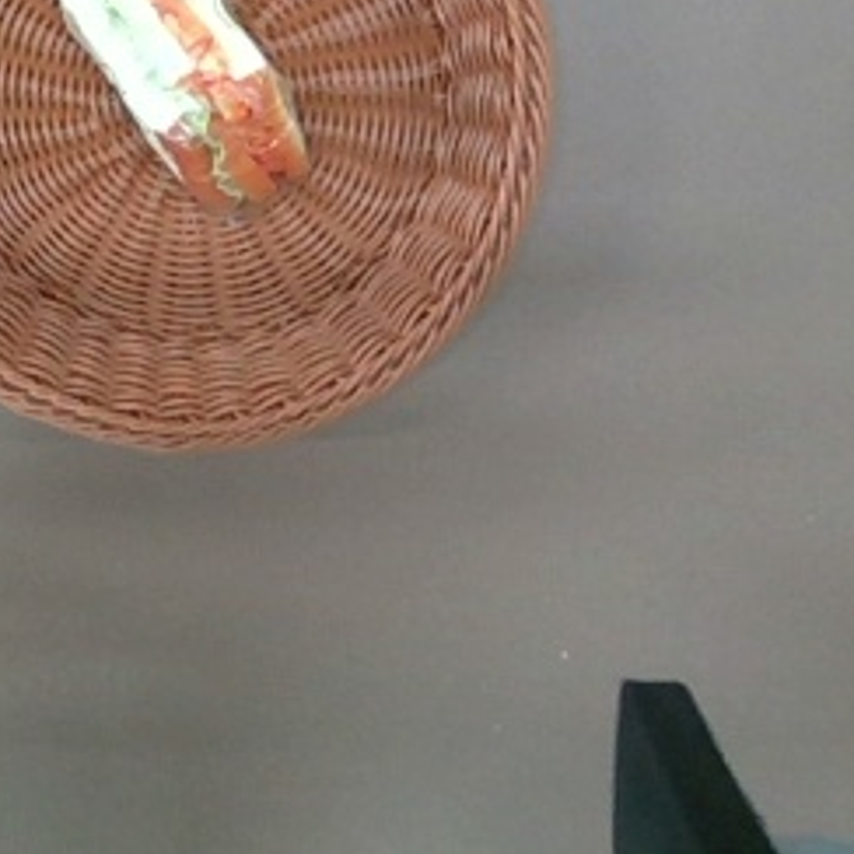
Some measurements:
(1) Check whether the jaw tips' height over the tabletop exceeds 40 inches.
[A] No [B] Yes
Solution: A
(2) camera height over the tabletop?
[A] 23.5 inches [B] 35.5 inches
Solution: A
